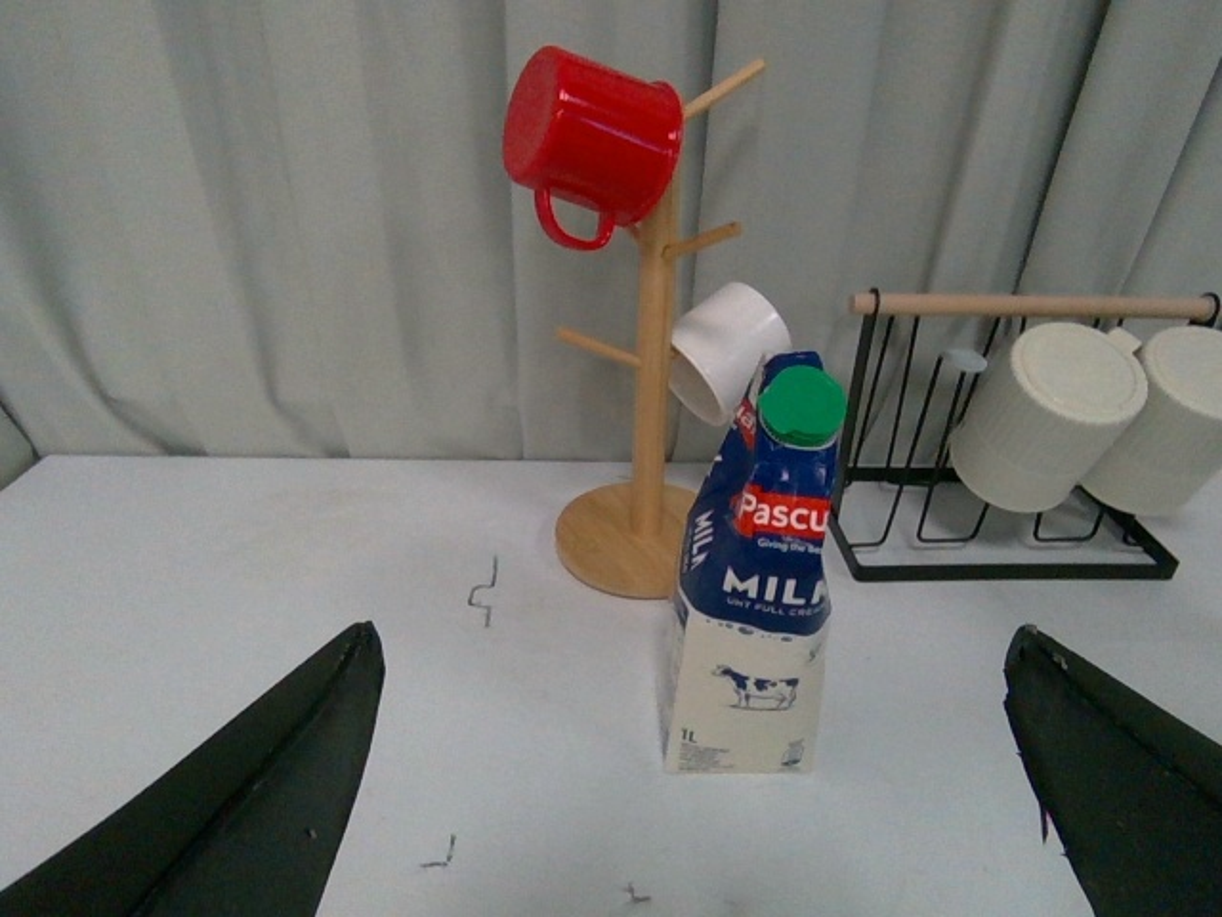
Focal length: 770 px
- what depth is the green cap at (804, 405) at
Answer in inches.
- 11.2 in
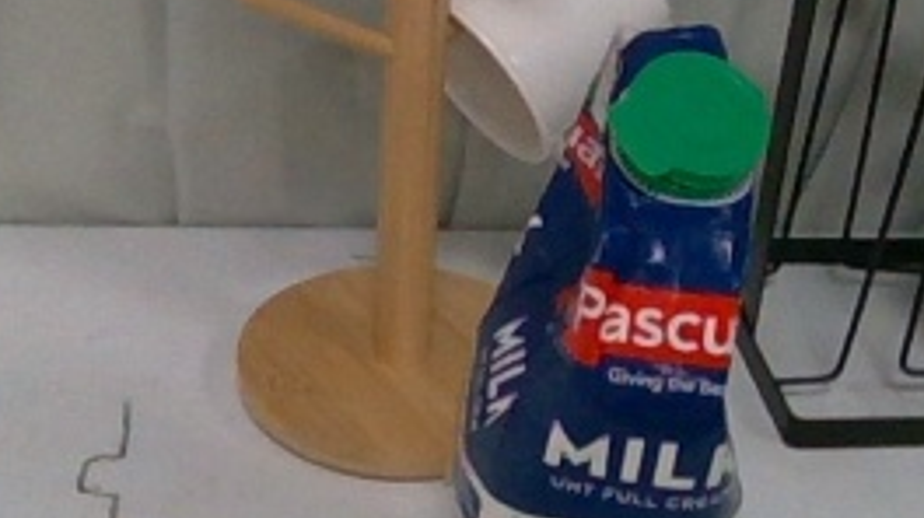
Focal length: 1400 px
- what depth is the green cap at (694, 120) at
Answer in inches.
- 11.3 in
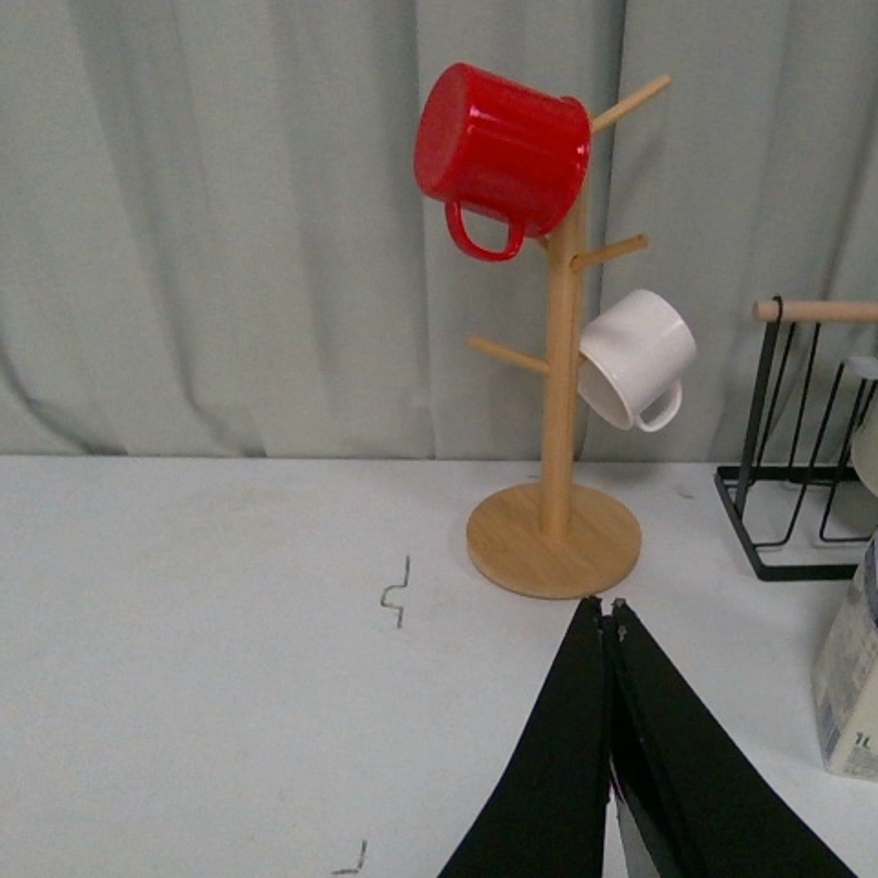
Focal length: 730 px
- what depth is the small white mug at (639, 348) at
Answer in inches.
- 18.1 in
